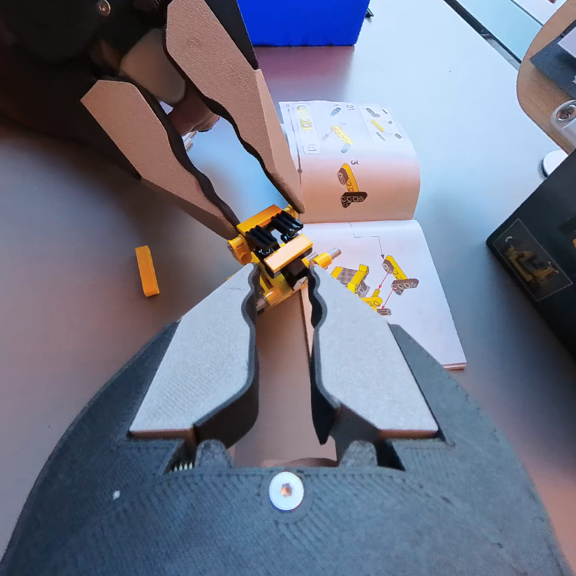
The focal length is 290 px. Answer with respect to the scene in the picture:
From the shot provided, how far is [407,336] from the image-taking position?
0.296 feet

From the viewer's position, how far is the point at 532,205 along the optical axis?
0.188 metres

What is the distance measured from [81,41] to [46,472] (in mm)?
163

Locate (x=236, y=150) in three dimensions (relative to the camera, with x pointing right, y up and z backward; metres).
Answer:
(-0.047, 0.124, -0.263)

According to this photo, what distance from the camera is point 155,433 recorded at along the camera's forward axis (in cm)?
6.2

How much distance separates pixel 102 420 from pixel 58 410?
13.5cm

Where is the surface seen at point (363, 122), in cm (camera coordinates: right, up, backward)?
(6.3, 13.9, -24.7)

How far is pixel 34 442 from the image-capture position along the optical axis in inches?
5.95

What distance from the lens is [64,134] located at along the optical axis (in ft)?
0.811

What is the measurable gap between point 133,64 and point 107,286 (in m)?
0.130

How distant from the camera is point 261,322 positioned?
19.2 centimetres

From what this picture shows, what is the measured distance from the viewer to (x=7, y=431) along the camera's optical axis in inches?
5.99

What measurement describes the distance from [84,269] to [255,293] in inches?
5.93

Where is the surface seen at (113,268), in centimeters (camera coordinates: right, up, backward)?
(-12.3, 1.3, -20.1)

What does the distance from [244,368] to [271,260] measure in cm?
6.7

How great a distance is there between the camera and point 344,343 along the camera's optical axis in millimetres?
87

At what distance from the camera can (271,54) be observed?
33.7 cm

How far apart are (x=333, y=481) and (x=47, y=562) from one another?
4.7 cm
